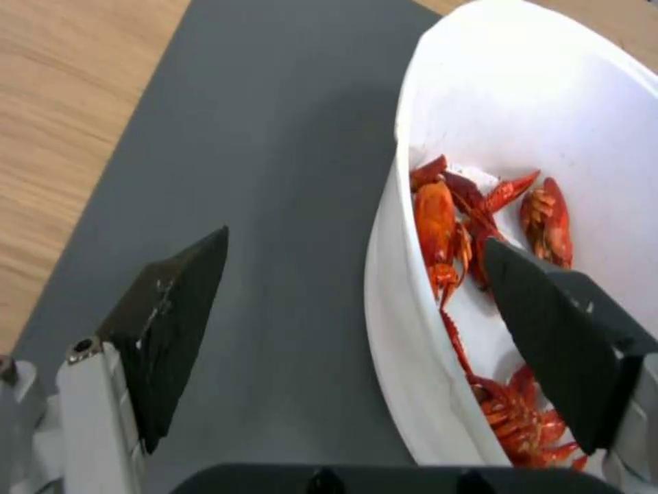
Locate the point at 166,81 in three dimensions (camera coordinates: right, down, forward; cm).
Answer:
(-11.2, -8.5, 22.8)

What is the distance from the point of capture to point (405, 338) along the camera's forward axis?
13.2 cm

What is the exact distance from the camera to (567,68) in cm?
20.7

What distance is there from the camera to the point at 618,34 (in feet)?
1.54

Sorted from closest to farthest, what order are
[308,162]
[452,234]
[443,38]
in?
[443,38]
[452,234]
[308,162]

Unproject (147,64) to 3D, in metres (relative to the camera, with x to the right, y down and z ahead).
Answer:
(-0.127, -0.097, 0.233)

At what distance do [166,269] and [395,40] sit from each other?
286 mm

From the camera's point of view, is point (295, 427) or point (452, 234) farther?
point (452, 234)

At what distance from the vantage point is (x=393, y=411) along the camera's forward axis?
6.47 inches

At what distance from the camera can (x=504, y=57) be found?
0.664ft

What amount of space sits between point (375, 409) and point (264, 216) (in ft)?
0.36

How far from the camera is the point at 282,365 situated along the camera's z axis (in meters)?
0.18

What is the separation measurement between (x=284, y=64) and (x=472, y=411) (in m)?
0.23

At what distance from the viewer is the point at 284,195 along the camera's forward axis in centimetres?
22.2

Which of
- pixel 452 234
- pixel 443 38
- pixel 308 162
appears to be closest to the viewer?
pixel 443 38

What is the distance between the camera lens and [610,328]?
0.256ft

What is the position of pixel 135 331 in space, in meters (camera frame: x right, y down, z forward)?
(-0.046, 0.015, 0.079)

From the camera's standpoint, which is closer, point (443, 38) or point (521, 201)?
point (443, 38)

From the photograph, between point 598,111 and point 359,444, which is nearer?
point 359,444

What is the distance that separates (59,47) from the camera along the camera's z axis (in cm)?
21.9

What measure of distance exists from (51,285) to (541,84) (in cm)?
29.7

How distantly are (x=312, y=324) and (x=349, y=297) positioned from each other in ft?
0.09

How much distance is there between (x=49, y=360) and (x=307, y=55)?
23.0 cm
